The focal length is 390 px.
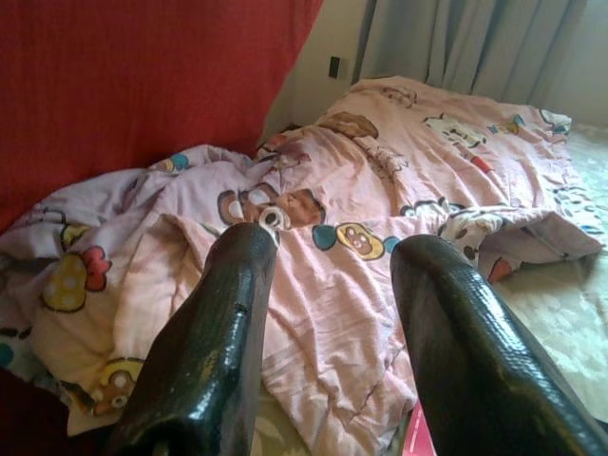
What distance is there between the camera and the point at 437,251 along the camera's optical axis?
0.085 metres

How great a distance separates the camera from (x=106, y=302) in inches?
15.24

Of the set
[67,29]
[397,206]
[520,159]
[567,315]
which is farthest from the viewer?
[520,159]

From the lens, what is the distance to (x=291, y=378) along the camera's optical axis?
39.6 centimetres

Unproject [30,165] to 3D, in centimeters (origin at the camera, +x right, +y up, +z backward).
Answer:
(-30.4, 7.0, -42.6)

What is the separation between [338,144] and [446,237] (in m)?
0.375

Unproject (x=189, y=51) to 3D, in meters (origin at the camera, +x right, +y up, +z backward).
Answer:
(-0.152, 0.231, -0.502)

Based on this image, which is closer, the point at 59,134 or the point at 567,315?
the point at 59,134

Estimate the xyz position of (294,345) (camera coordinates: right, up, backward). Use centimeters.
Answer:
(-1.2, -12.5, -41.7)

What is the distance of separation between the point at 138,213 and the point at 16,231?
13.0cm

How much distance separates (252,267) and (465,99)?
129.1 centimetres

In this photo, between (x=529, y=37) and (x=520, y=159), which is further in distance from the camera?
(x=529, y=37)

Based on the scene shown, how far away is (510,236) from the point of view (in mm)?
597

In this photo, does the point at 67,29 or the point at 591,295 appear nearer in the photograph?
the point at 67,29

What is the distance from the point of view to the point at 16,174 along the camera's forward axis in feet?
1.363

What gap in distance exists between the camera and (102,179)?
529 millimetres

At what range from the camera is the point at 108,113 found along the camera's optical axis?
1.536ft

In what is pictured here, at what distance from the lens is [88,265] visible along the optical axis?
0.406 metres

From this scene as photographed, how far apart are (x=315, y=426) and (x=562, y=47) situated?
135.2 cm

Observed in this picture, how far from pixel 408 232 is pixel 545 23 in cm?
102.5

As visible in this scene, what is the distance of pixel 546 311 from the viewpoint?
22.01 inches

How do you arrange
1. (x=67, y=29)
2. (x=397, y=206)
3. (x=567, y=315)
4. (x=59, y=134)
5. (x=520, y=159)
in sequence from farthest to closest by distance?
1. (x=520, y=159)
2. (x=397, y=206)
3. (x=567, y=315)
4. (x=59, y=134)
5. (x=67, y=29)

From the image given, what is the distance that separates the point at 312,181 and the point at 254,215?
148 millimetres
